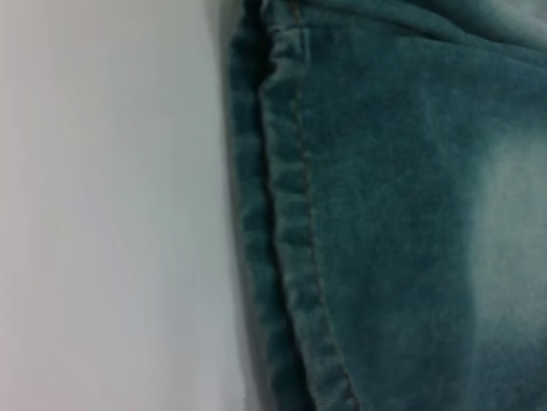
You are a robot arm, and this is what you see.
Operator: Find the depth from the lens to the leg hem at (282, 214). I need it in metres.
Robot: It's 0.194 m away.
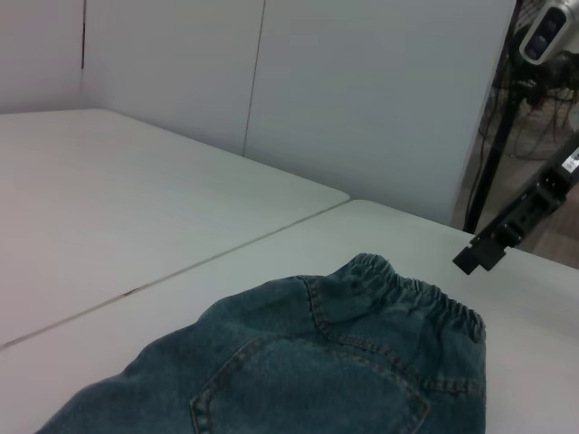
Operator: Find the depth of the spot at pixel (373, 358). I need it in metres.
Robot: It's 0.418 m away.
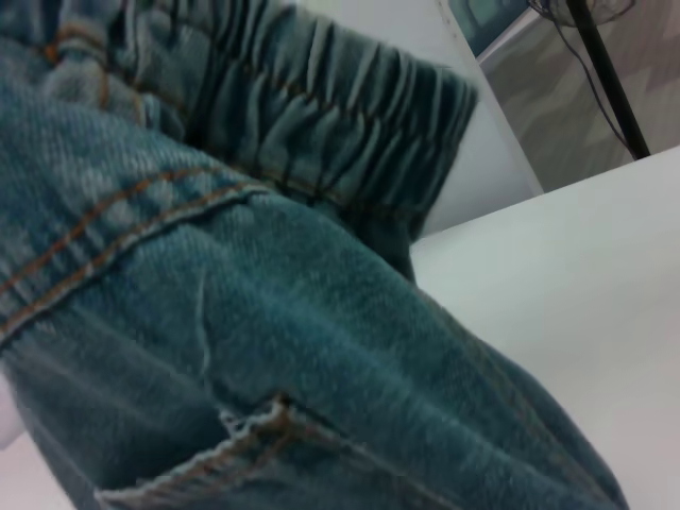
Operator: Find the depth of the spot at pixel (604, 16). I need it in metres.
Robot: It's 1.426 m away.
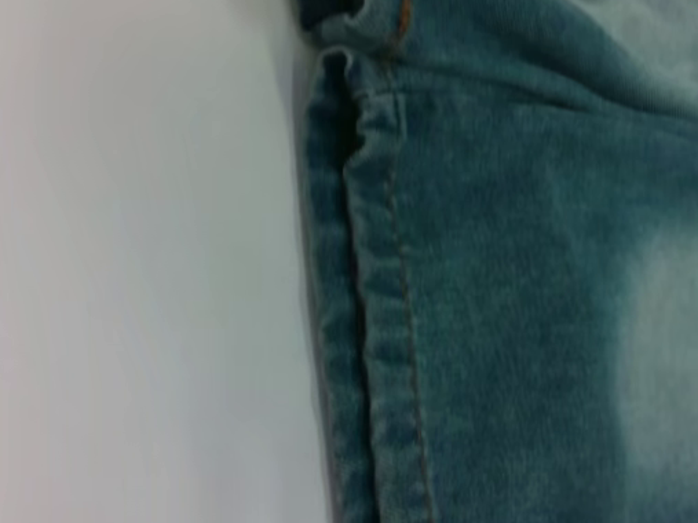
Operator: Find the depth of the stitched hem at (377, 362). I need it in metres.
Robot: It's 0.211 m away.
